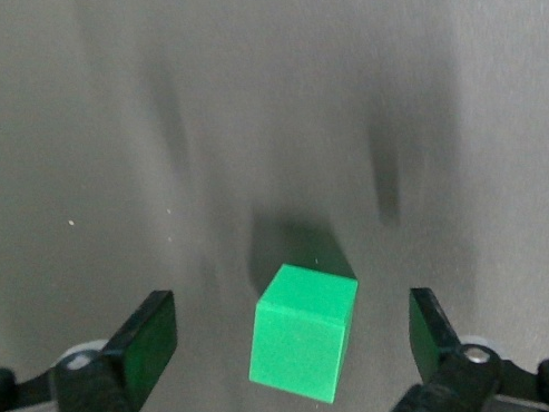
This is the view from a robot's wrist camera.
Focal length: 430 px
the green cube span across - 0.035 m
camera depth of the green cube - 0.158 m
